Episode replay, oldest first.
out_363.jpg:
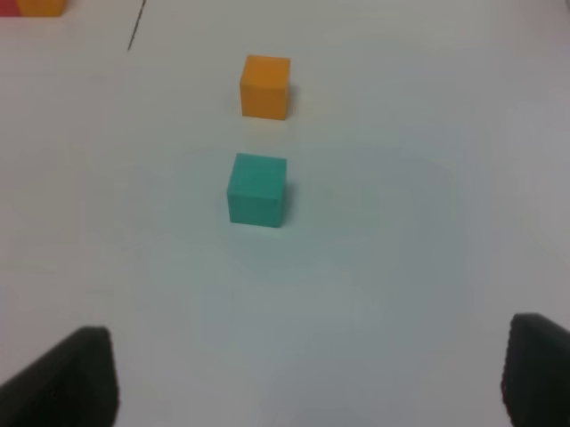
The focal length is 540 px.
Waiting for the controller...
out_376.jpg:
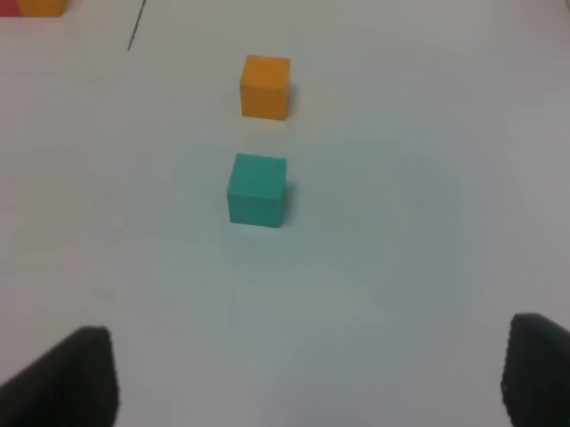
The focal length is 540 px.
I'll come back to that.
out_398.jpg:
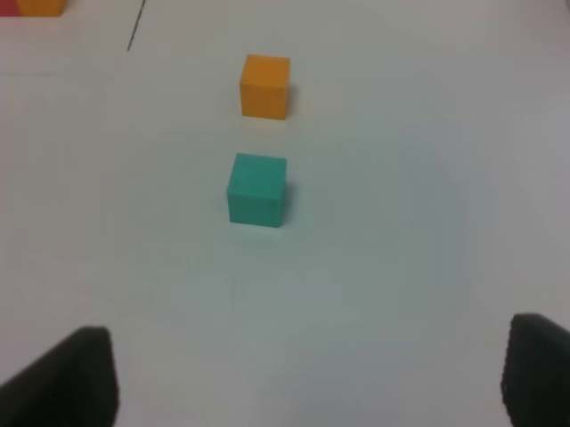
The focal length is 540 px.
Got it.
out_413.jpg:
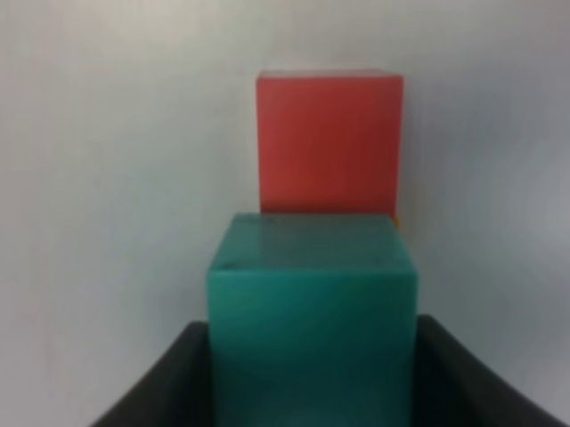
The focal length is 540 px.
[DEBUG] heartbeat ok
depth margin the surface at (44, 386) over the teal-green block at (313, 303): 101 mm
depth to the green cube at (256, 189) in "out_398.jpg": 403 mm
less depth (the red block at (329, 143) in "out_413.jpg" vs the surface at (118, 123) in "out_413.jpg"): The red block at (329, 143) in "out_413.jpg"
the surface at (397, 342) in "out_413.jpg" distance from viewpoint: 107 mm
